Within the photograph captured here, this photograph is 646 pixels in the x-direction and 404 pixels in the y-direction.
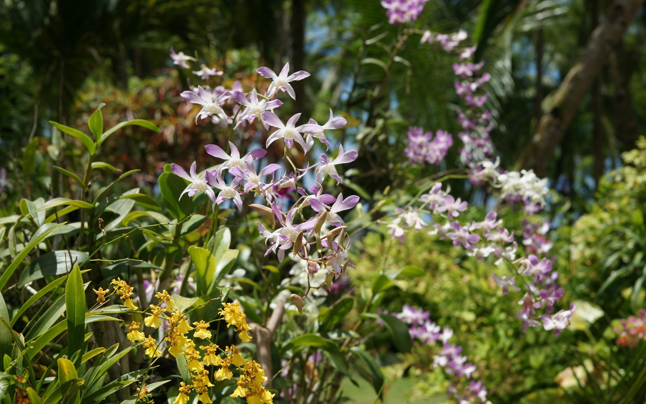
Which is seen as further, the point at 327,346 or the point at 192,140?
the point at 192,140

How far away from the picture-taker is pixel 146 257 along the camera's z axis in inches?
51.4

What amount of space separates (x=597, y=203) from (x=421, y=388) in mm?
1639

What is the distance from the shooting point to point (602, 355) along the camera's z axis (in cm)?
273

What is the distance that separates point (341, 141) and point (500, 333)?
1.41 meters

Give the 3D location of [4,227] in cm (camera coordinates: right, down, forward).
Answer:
(-75, 6, 124)

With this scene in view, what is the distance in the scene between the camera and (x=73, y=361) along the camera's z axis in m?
0.85

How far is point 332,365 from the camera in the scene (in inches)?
57.4

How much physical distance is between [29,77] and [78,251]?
27.4 ft

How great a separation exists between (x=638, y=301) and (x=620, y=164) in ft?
42.7

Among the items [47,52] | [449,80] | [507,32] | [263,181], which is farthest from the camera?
[507,32]

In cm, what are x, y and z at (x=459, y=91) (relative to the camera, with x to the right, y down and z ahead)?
(57, -46, 225)

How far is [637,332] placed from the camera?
2.53 metres

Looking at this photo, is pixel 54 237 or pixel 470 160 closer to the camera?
pixel 54 237

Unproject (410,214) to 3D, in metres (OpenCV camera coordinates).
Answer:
(0.22, 0.03, 1.35)

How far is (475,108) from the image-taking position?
2370mm

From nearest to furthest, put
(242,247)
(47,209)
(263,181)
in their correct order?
(263,181), (47,209), (242,247)

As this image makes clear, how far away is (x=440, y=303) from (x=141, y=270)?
2.53 meters

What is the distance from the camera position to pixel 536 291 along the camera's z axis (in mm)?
1412

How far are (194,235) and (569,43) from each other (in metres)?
16.0

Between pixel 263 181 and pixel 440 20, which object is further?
pixel 440 20

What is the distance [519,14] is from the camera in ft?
18.0

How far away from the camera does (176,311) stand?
33.5 inches
